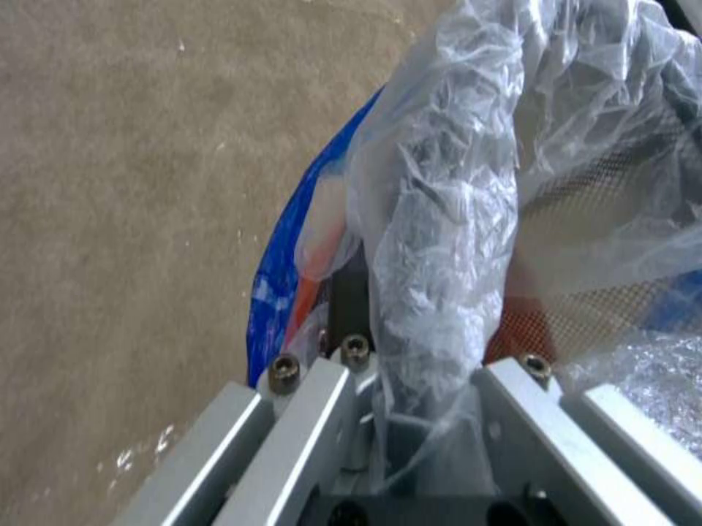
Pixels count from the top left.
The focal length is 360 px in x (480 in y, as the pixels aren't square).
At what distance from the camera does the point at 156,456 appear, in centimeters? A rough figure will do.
Somewhere near 40 cm.

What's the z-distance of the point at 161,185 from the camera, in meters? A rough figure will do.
Estimated at 0.51 m.

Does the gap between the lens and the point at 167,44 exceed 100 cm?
no

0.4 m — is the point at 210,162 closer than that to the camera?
no

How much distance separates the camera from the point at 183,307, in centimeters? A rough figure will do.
About 46 cm from the camera.

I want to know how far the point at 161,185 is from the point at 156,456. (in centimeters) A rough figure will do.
About 27 cm.

